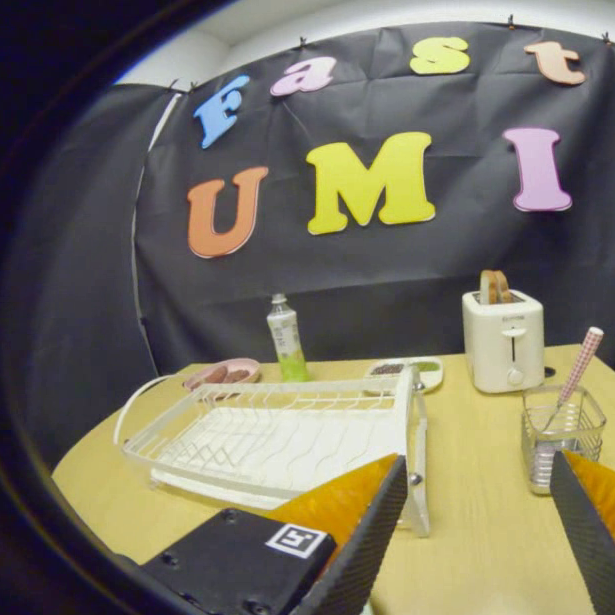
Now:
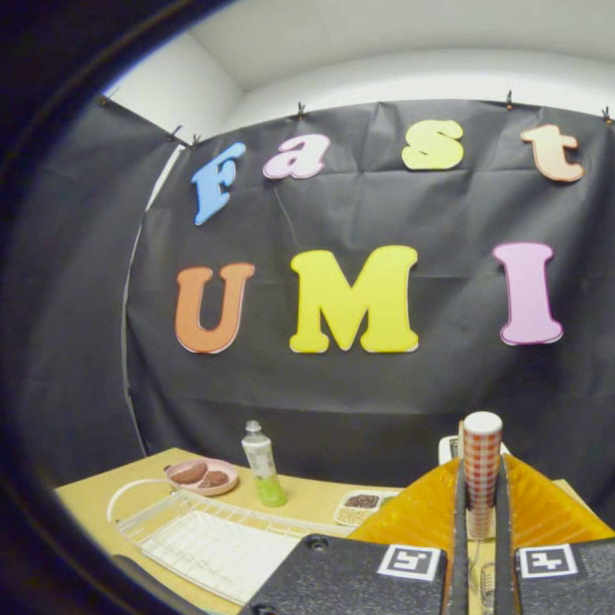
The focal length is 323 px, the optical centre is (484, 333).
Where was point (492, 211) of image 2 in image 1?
[500, 104]
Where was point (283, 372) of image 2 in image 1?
[301, 257]
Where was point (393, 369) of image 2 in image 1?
[412, 238]
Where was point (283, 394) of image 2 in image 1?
[302, 278]
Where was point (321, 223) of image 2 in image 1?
[335, 122]
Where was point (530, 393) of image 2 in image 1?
[544, 259]
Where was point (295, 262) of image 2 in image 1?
[311, 156]
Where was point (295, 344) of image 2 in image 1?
[313, 227]
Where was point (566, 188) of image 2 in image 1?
[569, 89]
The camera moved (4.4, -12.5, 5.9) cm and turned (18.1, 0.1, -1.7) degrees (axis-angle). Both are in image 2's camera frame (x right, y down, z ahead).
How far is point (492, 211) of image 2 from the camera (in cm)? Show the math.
Match in image 1: (500, 104)
Lens distortion: too large to triangulate
Estimated depth ≈ 86.1 cm
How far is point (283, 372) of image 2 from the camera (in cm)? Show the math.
Match in image 1: (301, 257)
Lens distortion: too large to triangulate
Estimated depth ≈ 72.1 cm
